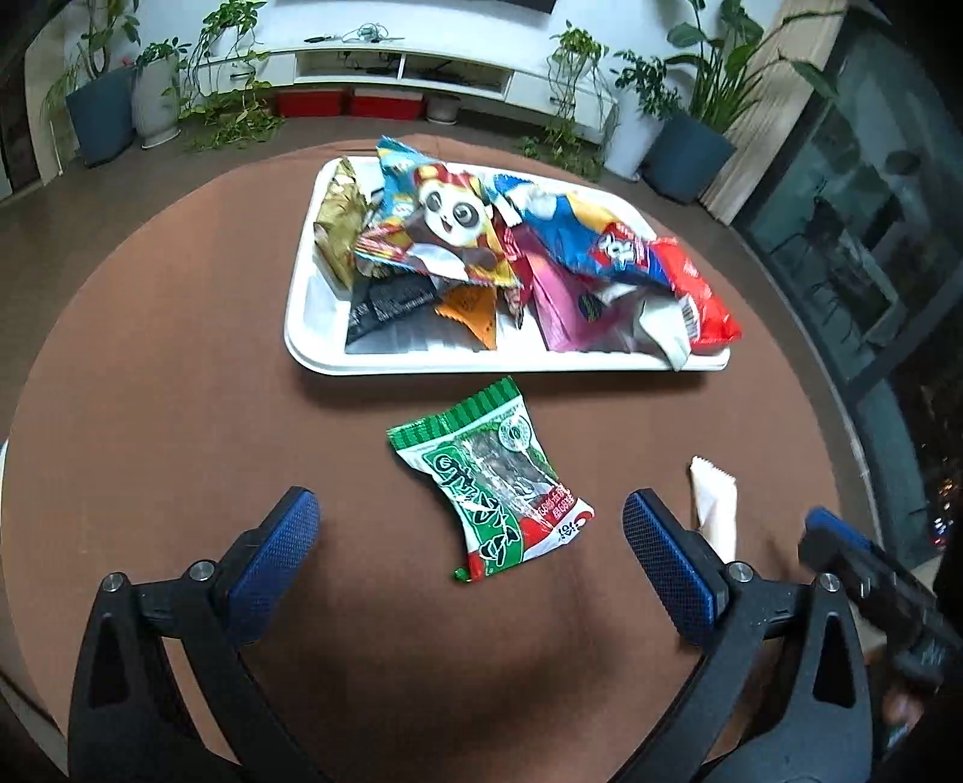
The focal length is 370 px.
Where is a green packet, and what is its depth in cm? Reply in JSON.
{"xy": [491, 482], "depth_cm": 15.6}
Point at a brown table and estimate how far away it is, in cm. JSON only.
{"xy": [150, 392], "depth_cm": 15.0}
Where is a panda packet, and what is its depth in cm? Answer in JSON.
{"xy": [445, 222], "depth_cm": 16.8}
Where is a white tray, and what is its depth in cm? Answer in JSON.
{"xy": [313, 336], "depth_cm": 16.5}
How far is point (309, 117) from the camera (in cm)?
140.2
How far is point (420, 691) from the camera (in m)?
0.114
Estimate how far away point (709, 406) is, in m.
0.242
